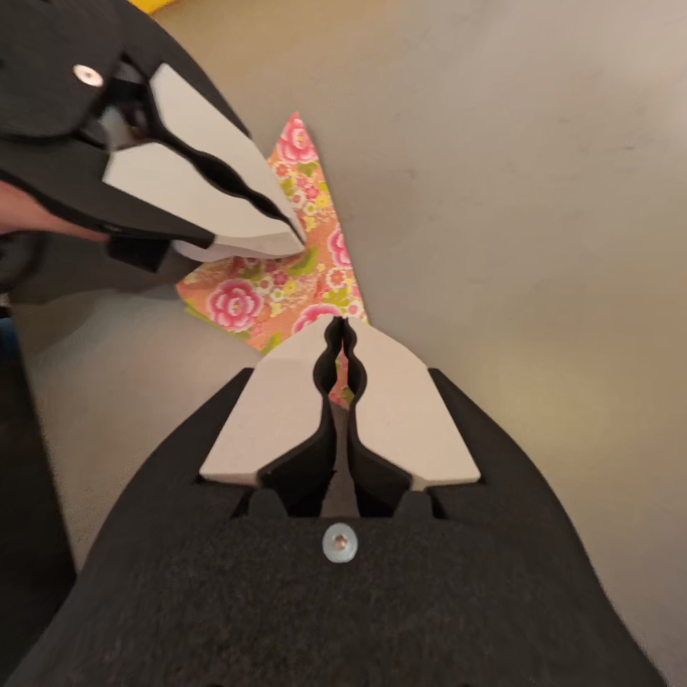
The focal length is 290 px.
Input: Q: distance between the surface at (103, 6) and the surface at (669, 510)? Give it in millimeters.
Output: 300 mm.
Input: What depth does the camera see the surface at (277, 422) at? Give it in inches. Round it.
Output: 3 in.
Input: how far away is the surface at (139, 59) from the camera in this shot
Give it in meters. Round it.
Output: 0.11 m.
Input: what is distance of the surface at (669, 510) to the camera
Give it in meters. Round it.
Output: 0.12 m.
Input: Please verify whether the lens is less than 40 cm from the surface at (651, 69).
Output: Yes.
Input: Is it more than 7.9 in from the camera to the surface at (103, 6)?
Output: No.
